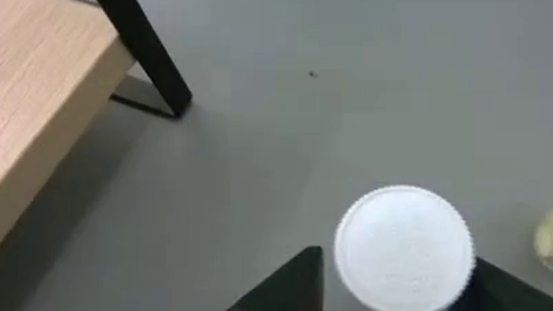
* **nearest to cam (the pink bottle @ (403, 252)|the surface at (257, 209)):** the pink bottle @ (403, 252)
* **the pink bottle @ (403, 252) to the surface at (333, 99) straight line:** 10.4 cm
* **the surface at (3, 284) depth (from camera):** 16.6 cm
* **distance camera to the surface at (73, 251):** 16.7 cm
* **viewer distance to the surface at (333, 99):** 17.7 cm
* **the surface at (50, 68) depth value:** 14.5 cm
